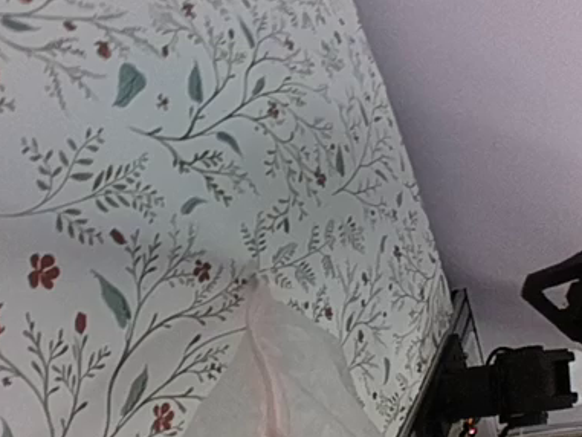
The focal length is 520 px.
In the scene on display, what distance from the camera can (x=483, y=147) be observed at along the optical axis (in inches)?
26.84

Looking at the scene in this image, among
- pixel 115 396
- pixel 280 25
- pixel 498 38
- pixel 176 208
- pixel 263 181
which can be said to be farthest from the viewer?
pixel 498 38

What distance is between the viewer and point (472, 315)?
2.501 ft

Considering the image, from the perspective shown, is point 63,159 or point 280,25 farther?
point 280,25

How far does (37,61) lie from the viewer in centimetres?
22.5

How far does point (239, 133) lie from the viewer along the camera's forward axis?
35.9 cm

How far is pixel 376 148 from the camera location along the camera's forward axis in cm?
58.1

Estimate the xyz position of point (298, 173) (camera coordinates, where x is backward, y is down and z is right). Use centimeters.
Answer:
(-41.7, -3.6, 0.6)

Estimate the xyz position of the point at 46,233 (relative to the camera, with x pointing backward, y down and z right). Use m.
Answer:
(-0.214, 0.007, -0.108)

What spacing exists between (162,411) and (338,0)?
1.712 ft

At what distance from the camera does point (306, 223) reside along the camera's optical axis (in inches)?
16.06

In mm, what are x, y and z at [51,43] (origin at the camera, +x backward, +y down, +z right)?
(-234, -88, -121)

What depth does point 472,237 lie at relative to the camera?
72.5cm

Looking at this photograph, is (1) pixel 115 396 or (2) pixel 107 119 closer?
(1) pixel 115 396

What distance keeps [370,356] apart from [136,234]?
0.883 ft

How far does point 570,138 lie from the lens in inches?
24.57

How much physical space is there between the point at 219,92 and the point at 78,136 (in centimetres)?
13.0

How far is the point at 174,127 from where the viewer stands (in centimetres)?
30.3

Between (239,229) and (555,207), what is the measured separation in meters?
0.516

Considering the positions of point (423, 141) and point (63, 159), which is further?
point (423, 141)

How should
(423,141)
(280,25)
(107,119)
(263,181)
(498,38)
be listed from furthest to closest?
(423,141) → (498,38) → (280,25) → (263,181) → (107,119)

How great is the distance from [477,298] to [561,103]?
311mm

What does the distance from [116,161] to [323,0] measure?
39.0 cm
